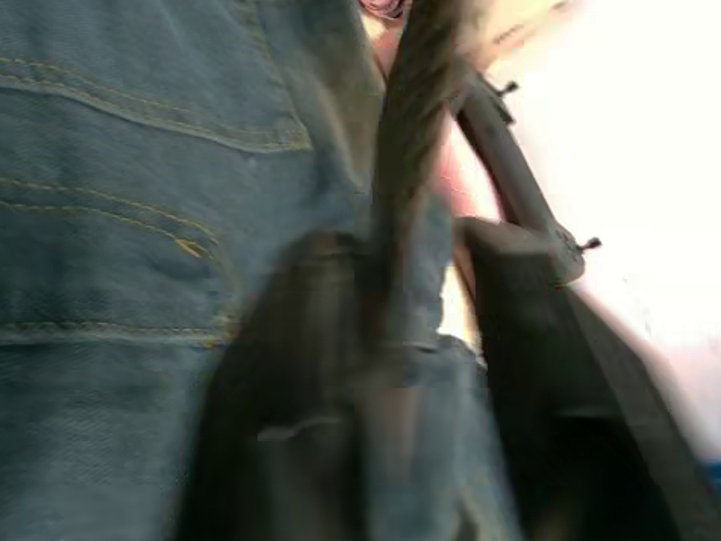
Q: Of point x=43, y=5 and point x=56, y=272, which one is farther from the camera?
A: Point x=43, y=5
Q: In this picture, how far from the camera is point x=653, y=193?
A: About 0.503 m
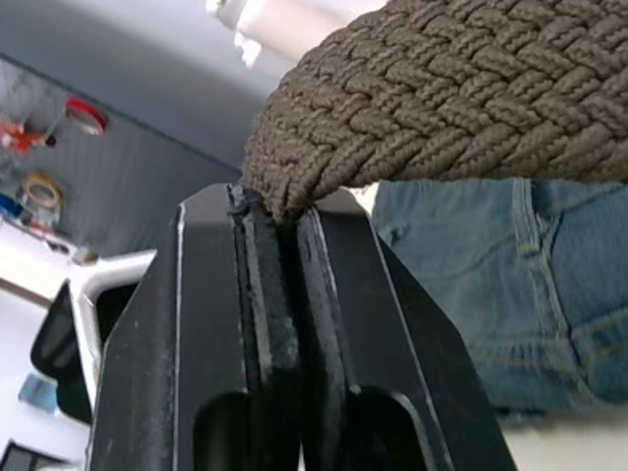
Q: In this picture, how far from the camera is the strap seen at x=524, y=76?
A: About 0.073 m
